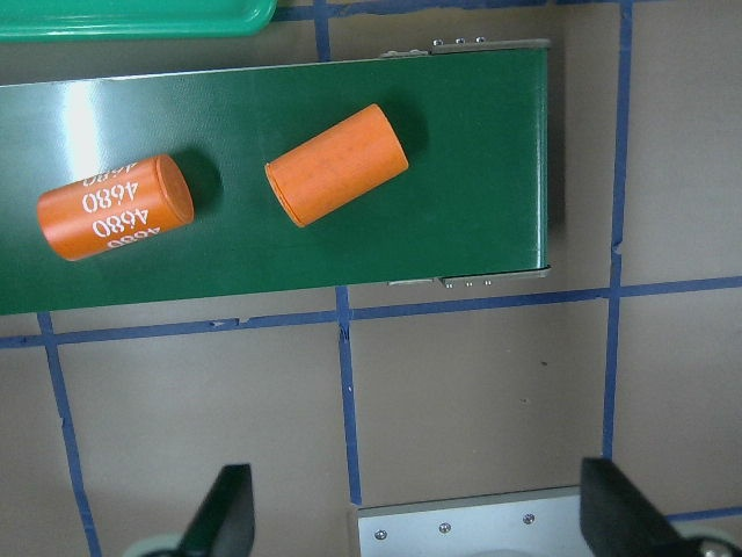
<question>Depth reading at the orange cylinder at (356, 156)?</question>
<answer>~33.2 cm</answer>
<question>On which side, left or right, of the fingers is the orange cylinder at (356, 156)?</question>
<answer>Left</answer>
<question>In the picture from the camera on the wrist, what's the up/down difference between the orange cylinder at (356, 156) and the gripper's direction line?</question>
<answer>Up by 11.3 cm</answer>
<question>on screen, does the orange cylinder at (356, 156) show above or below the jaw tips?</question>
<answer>Above</answer>
